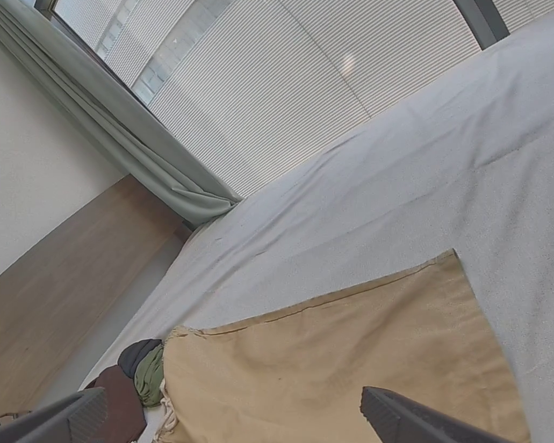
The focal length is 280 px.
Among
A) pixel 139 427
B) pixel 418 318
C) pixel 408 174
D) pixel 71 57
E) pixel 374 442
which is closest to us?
pixel 374 442

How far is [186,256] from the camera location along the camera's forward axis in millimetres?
1107

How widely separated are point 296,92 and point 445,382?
46.77 inches

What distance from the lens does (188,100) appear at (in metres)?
1.270

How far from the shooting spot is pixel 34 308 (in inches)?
28.08

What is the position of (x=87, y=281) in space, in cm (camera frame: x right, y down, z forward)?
(-73.9, 22.4, 91.8)

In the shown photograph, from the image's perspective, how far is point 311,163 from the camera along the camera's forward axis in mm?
1036

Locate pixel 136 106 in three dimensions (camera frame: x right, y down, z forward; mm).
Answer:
(-626, -548, 1137)

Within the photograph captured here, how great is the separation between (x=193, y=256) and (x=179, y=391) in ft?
2.543

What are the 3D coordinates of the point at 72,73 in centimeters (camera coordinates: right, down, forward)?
(-93.5, -74.1, 103.0)

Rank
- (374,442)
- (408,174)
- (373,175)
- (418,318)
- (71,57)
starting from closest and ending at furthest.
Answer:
(374,442), (418,318), (408,174), (373,175), (71,57)

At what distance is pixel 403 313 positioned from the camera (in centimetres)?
26.8

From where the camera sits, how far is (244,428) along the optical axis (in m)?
0.222

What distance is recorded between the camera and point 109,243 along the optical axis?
3.503ft

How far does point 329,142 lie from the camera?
123.2 centimetres

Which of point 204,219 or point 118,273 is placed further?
point 204,219

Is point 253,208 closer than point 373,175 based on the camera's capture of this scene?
No

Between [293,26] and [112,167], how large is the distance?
1.074 m

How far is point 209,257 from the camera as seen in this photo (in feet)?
2.939

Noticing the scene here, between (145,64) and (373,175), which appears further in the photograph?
(145,64)

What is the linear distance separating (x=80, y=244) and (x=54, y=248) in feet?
0.378

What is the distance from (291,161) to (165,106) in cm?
69.3

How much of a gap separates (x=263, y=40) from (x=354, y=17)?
0.375 m
